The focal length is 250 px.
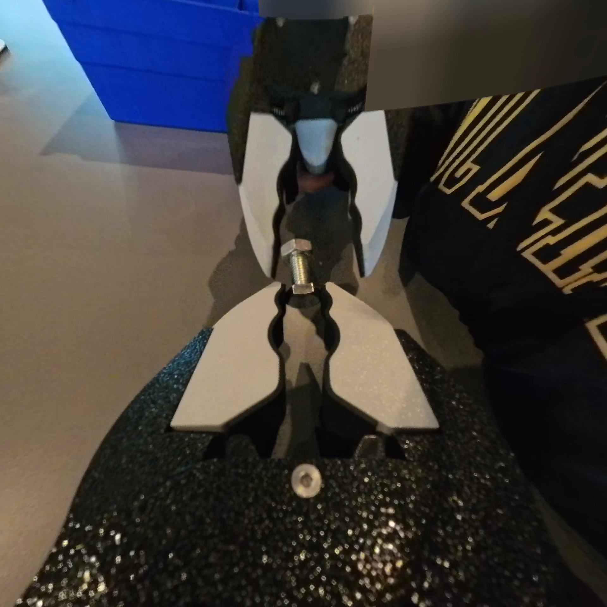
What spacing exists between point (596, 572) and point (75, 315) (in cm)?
32.3

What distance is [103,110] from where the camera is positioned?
294mm

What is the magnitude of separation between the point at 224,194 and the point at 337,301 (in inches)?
7.56

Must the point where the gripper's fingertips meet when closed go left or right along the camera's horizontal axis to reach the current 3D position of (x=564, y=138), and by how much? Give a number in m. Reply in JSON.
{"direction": "right", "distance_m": 0.125}

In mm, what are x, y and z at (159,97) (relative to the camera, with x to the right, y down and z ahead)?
(-150, -215, 266)

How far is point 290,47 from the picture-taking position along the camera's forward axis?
0.462ft

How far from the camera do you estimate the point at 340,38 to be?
13.9cm

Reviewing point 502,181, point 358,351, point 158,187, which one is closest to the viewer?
point 358,351

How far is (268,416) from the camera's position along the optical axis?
0.071 meters

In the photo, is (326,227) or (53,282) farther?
(326,227)

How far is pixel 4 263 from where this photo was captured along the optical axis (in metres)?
0.177

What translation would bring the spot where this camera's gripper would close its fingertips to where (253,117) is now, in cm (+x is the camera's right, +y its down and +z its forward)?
(-2.9, -9.8, 0.2)

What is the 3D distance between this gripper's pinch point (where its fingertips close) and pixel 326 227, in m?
0.115

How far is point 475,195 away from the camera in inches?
6.16

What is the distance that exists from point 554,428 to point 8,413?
0.883ft

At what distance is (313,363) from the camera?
168 millimetres

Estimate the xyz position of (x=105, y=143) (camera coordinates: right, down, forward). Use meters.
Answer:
(-0.204, -0.166, 0.263)

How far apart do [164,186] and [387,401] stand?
26.8 centimetres

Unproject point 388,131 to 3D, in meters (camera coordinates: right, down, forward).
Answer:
(0.047, -0.096, 0.142)

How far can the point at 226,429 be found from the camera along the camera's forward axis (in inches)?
2.46

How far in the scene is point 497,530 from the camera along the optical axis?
45mm

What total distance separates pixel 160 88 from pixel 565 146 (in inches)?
13.19

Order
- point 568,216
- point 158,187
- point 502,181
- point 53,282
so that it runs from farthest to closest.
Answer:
point 158,187, point 53,282, point 502,181, point 568,216

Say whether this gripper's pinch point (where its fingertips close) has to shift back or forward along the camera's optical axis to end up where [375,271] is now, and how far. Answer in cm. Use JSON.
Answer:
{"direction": "forward", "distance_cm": 7.4}

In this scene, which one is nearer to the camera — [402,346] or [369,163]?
[402,346]

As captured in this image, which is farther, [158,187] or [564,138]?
[158,187]

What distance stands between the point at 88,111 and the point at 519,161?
41.5 cm
